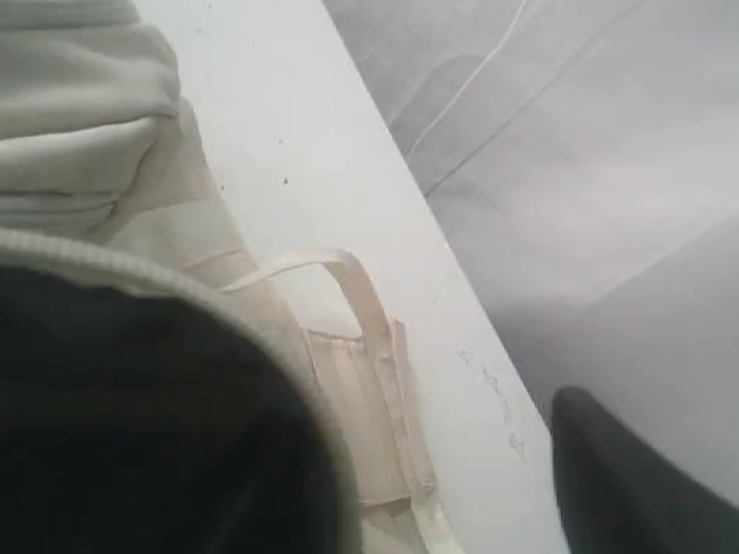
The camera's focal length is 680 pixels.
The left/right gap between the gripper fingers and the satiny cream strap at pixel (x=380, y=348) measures 24 mm to the left.
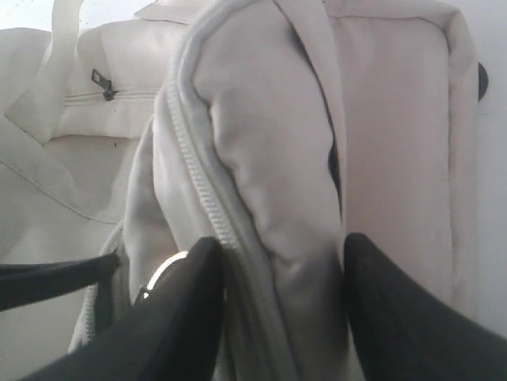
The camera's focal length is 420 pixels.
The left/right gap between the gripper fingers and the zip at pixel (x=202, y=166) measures 22 mm to the left.
